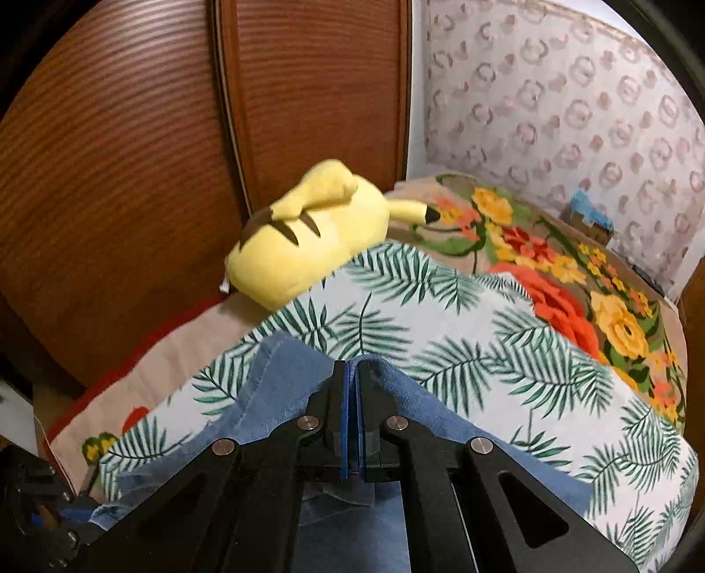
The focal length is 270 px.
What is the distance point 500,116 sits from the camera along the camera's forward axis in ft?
4.199

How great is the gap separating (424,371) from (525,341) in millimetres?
119

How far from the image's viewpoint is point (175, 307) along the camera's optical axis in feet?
2.106

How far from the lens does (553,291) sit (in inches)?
25.66

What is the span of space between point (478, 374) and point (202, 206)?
64.7 cm

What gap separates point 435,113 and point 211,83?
1.701 m

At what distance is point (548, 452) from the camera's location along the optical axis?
0.170 m

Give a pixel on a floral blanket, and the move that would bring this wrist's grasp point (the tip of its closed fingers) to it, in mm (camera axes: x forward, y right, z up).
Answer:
[573,273], offset (582, 747, 128)

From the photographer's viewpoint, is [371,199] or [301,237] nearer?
[301,237]

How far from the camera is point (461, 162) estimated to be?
1.695 metres

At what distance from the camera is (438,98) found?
1.472m

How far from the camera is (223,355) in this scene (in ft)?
0.815

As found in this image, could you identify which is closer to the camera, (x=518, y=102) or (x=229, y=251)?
(x=229, y=251)

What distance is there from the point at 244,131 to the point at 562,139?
1709mm

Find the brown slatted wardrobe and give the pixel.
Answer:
(132, 154)

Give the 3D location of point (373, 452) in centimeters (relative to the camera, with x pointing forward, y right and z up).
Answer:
(7.1, 0.7, -4.2)

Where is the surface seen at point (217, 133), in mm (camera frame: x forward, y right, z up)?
(495, -296, 375)

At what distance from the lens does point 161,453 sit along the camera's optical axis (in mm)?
177

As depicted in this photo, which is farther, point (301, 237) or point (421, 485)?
point (301, 237)
